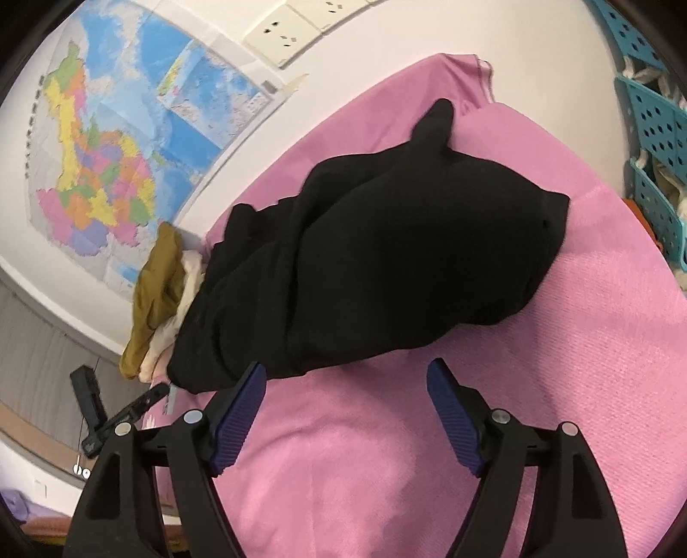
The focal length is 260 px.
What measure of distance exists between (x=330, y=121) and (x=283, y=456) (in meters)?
0.426

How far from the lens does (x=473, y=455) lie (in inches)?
2.37

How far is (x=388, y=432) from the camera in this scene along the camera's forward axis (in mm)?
138

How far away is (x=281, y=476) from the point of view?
0.158m

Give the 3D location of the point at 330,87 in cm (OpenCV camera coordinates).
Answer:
(-1.7, -30.4, 30.8)

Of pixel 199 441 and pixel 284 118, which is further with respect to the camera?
pixel 284 118

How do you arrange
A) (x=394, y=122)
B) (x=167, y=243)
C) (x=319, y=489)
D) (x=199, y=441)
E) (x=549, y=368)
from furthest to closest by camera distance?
(x=167, y=243), (x=394, y=122), (x=319, y=489), (x=549, y=368), (x=199, y=441)

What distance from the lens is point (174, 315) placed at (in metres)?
0.450

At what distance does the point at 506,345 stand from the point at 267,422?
0.625ft

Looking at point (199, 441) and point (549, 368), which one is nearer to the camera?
point (199, 441)

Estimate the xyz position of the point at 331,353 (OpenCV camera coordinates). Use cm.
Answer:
(-0.6, 3.4, 14.4)

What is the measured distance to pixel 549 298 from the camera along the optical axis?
0.116 meters

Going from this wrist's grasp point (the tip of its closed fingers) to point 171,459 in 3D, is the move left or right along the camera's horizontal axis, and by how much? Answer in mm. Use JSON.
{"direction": "left", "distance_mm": 46}

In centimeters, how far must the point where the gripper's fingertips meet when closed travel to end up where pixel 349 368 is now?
5.7

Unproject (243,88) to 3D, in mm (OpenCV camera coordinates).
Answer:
(-153, -317, 300)

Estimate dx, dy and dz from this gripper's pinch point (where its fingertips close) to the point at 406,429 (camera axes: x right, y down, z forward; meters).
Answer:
(0.035, 0.041, 0.003)

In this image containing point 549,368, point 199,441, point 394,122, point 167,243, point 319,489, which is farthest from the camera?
point 167,243

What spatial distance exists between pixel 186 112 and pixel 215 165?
0.122 metres

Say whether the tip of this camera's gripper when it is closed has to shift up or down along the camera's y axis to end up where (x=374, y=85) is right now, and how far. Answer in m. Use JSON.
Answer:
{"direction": "up", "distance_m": 0.339}

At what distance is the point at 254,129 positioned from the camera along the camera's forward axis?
1.185 feet

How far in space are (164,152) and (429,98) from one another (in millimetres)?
474

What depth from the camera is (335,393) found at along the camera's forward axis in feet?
0.583

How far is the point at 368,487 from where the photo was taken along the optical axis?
12.1cm

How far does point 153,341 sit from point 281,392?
438mm

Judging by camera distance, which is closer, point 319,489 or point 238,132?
point 319,489

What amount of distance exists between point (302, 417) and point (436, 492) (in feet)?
0.366

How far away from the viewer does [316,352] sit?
0.149 metres
